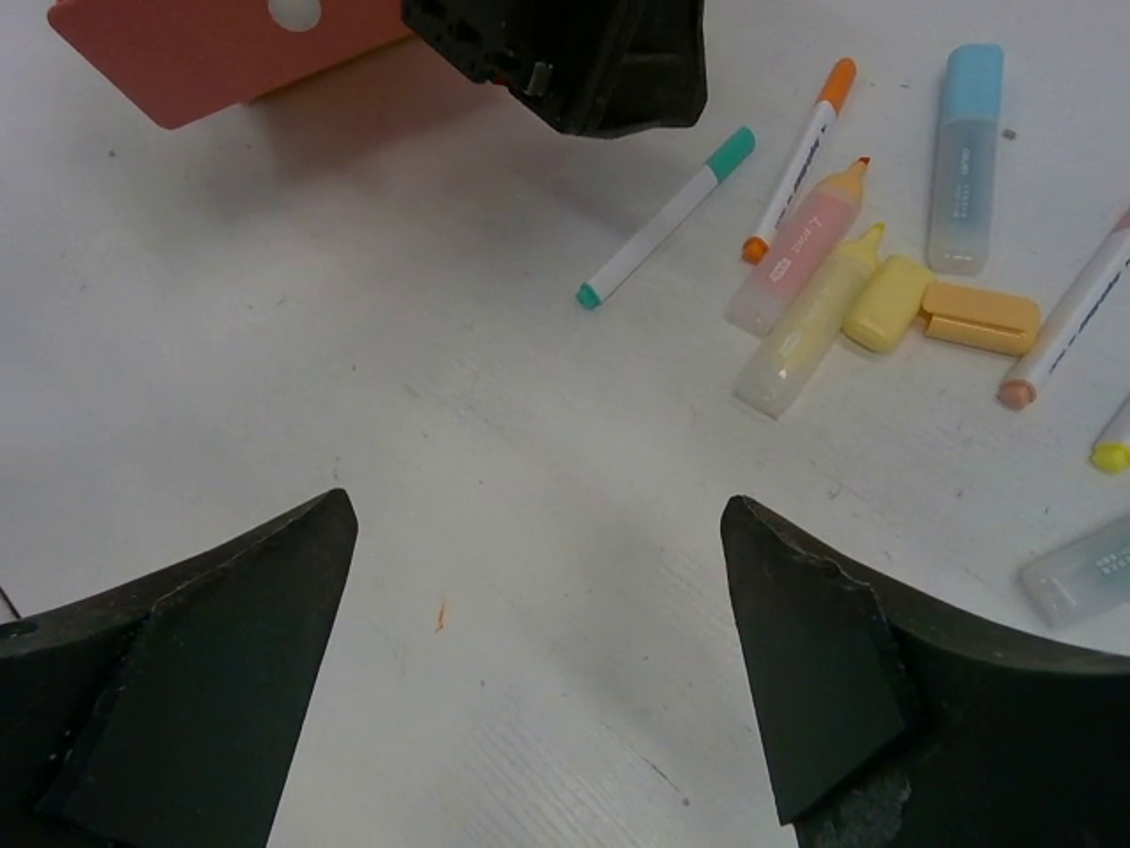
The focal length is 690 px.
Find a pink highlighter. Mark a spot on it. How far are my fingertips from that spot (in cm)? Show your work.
Where the fingertips would meet: pixel (536, 511), depth ≈ 14.9 cm
Pink highlighter: pixel (825, 212), depth ≈ 31.3 cm
Forward = object depth − fingertip depth = 31.3 − 14.9 = 16.4 cm
Right of the fingertips ≈ 12.5 cm
Down from the fingertips ≈ -11.7 cm
Distance = √(forward² + right² + down²) = √(16.4² + 12.5² + (-11.7)²) = 23.7 cm
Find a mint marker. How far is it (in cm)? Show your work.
Pixel: (738, 145)
Edges: (582, 305), (753, 134)
Apparent size = √((753 − 582)² + (305 − 134)²) = 242 px
Physical size ≈ 12.3 cm
Depth = focal length × physical size ÷ apparent size = 690 × 12.3 ÷ 242 = 35.1 cm
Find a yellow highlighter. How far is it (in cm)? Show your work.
Pixel: (770, 380)
Edges: (795, 300), (839, 330)
Apparent size = √((839 − 795)² + (330 − 300)²) = 53 px
Physical size ≈ 2.3 cm
Depth = focal length × physical size ÷ apparent size = 690 × 2.3 ÷ 53 = 29.9 cm
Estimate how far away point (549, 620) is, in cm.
28.7
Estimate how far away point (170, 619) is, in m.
0.083
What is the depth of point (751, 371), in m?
0.301
